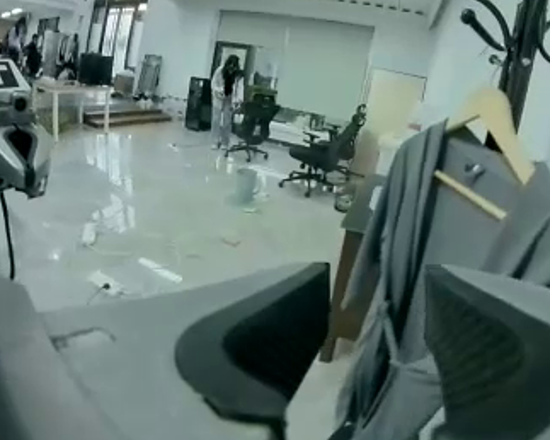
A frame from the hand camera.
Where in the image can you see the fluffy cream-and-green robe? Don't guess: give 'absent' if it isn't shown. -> absent
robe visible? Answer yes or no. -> yes
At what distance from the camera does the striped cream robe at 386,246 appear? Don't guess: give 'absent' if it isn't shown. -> absent
